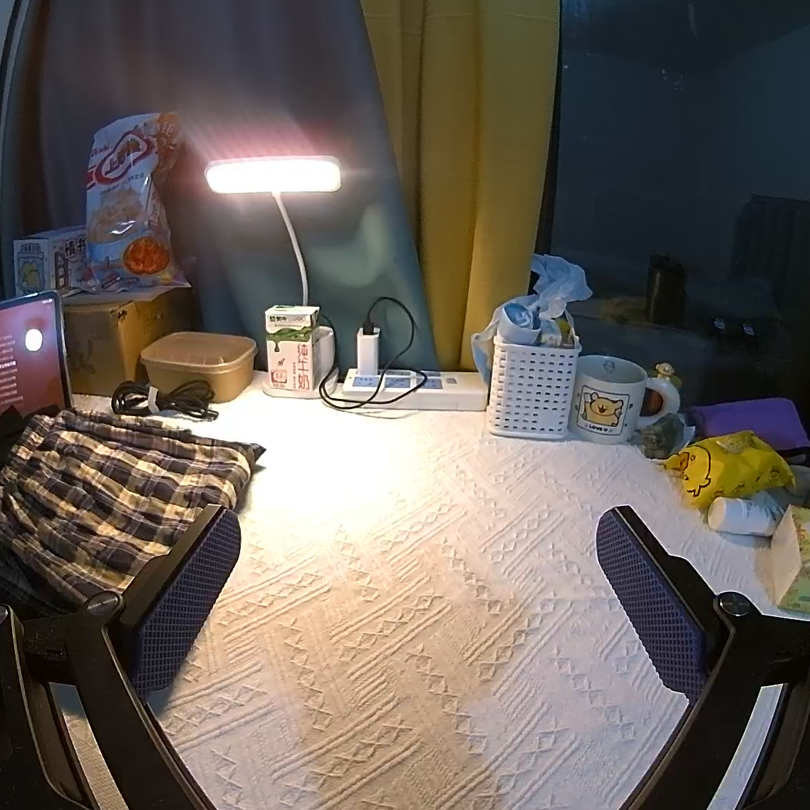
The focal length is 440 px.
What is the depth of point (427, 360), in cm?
59.9
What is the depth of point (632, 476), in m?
0.42
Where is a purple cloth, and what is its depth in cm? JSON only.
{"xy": [773, 417], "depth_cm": 46.7}
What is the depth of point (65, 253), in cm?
49.4
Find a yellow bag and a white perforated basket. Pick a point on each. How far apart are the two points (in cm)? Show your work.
Yellow bag: at (737, 465), depth ≈ 34.0 cm
White perforated basket: at (531, 378), depth ≈ 47.2 cm
Difference across the image ≈ 20.5 cm
Depth difference = 47.2 - 34.0 = 13.2 cm
Distance = √(difference across the image² + depth difference²) = √(20.5² + 13.2²) = 24.4 cm
